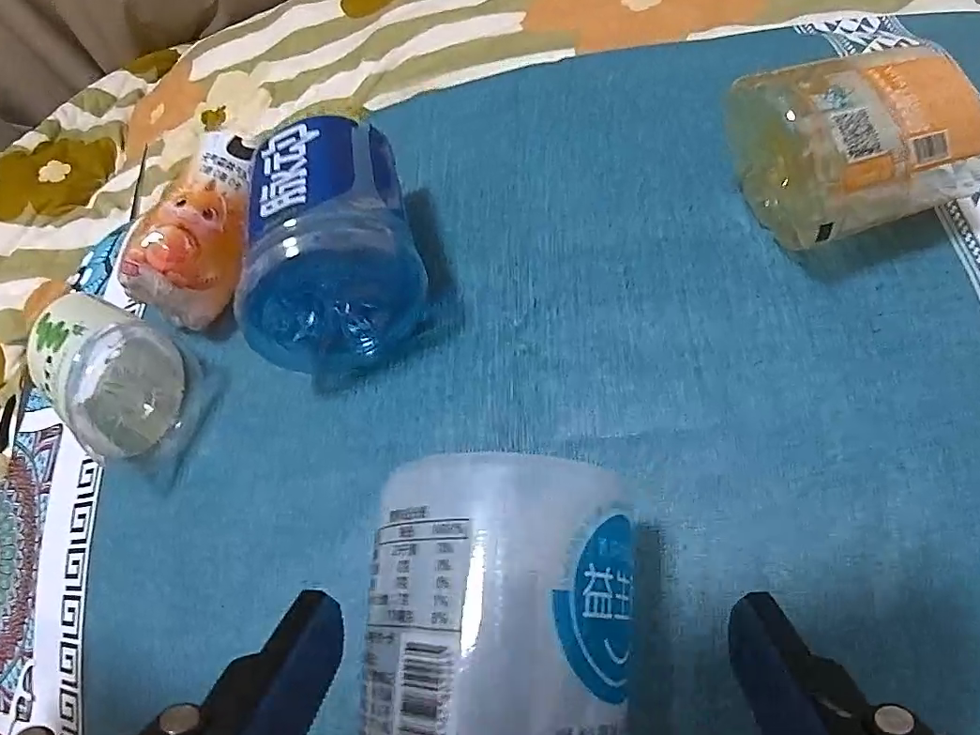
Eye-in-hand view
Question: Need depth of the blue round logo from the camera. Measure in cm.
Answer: Around 10.7cm

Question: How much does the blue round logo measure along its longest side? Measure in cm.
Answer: Around 3.1cm

